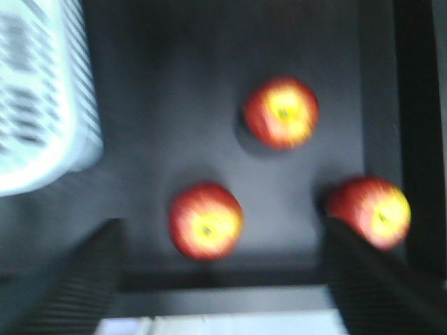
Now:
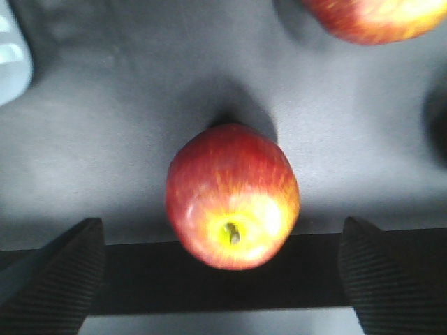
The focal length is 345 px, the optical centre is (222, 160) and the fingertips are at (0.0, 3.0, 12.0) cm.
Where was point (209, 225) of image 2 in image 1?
[195, 224]
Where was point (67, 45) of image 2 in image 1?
[119, 140]
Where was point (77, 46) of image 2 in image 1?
[126, 142]
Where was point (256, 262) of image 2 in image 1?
[218, 251]
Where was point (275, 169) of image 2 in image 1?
[232, 201]
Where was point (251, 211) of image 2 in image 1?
[218, 217]
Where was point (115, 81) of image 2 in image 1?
[143, 162]
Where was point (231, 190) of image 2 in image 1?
[210, 205]
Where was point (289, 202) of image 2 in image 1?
[238, 218]
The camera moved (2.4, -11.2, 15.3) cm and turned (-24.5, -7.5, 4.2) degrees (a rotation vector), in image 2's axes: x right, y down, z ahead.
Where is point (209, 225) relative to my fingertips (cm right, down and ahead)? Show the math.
In image 1: (195, 224)
Lens distortion: small
With the camera's turn undone = (195, 224) rotated by (24.5, 7.5, -4.2) degrees = (240, 74)
Disparity in y = 74 − 225 = -151 px
Pixels from centre = 74 − 160 = -86 px
Depth = (focal length × move down − pixels from centre × move ahead) / disparity = (345 × (-11.2) − (-86) × 15.3) / (-151) = (-3864 − (-1315.8)) / (-151) = -2548.2 / (-151) = 16.9 cm
Right of the camera = (x − centre x) × depth / focal length = (209 − 222) × 16.9 / 345 = -0.6 cm
Down from the camera = (y − centre y) × depth / focal length = (225 − 160) × 16.9 / 345 = 3.2 cm
Offset = (right, down, depth) − fingertips = (-0.6, 3.2, 16.9) − (0.0, 3.0, 12.0) = (-0.6, 0.2, 4.9) cm
Between the fingers? no
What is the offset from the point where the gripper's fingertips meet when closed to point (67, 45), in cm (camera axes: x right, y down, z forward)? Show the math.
In image 1: (119, 140)
Lens distortion: small
With the camera's turn undone = (119, 140) rotated by (24.5, 7.5, -4.2) degrees = (151, -11)
Disparity in x = 151 − 67 = 84 px
Pixels from centre = 151 − 222 = -71 px
Depth = (focal length × move right − pixels from centre × move ahead) / disparity = (345 × 2.4 − (-71) × 15.3) / 84 = (828 − (-1086.3)) / 84 = 1914.3 / 84 = 22.8 cm
Right of the camera = (x − centre x) × depth / focal length = (67 − 222) × 22.8 / 345 = -10.2 cm
Down from the camera = (y − centre y) × depth / focal length = (45 − 160) × 22.8 / 345 = -7.6 cm
Offset = (right, down, depth) − fingertips = (-10.2, -7.6, 22.8) − (0.0, 3.0, 12.0) = (-10.2, -10.6, 10.8) cm
Between the fingers? no
